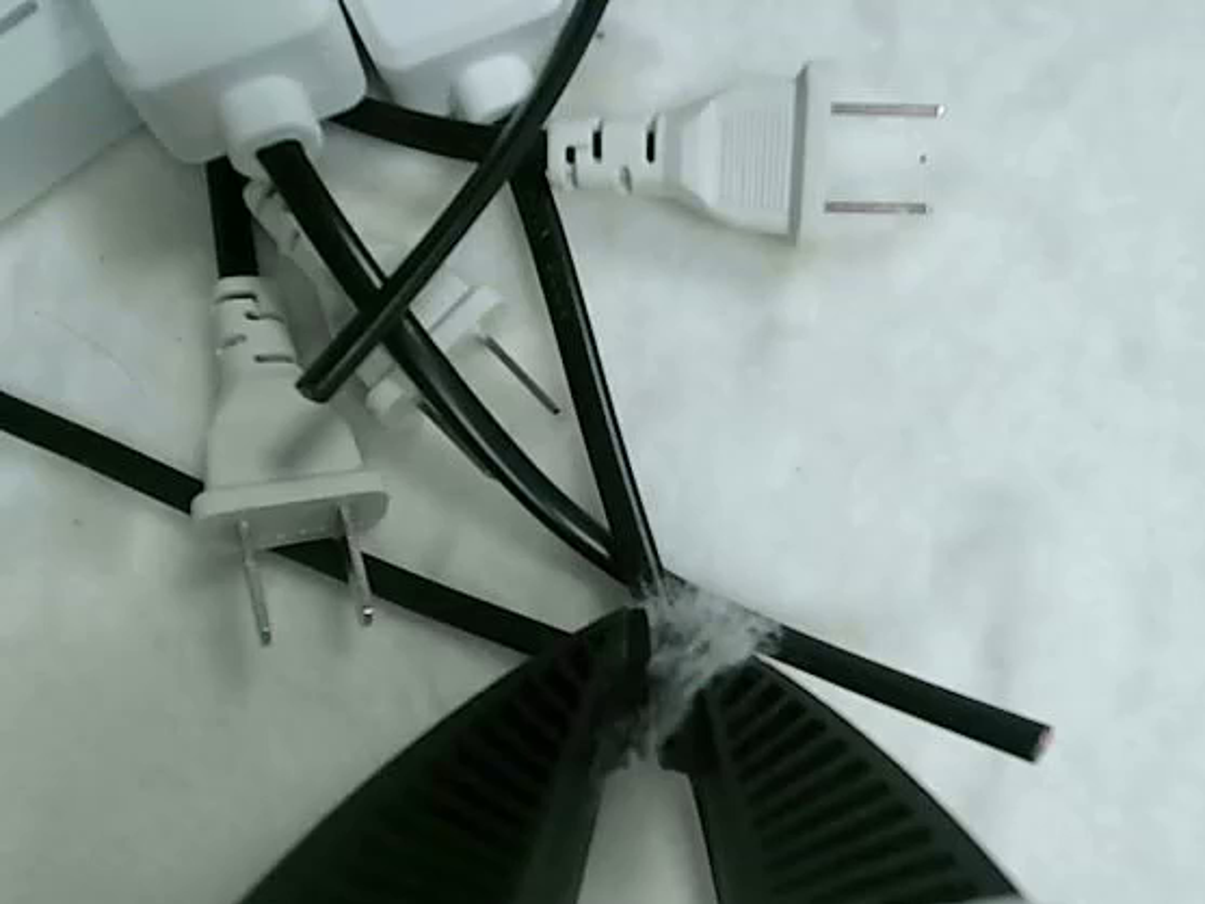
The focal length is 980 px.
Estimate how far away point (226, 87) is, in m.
0.115
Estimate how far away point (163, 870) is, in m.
0.135
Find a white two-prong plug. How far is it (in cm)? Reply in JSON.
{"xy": [290, 481], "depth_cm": 12.4}
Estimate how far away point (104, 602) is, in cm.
13.9
